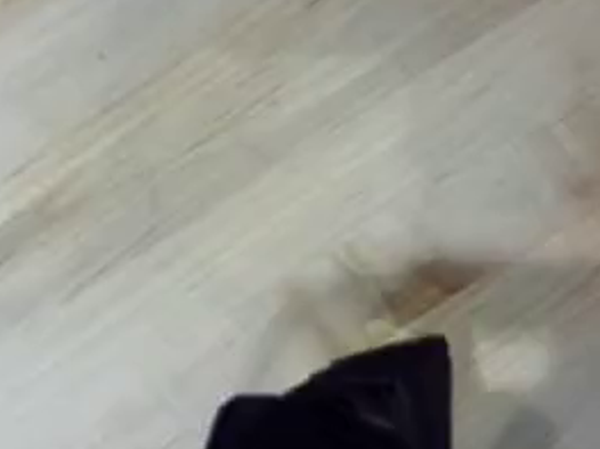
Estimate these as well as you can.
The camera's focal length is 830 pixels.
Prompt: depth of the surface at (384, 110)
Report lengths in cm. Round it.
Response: That's 38cm.

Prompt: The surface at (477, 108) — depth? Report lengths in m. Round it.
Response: It's 0.37m away.

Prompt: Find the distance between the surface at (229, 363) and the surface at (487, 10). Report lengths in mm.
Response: Looks like 194mm.

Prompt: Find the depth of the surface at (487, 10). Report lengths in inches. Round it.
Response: It's roughly 15in from the lens.

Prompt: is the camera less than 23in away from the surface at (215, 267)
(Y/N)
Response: Y

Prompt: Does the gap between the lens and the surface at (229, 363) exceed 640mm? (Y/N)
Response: N

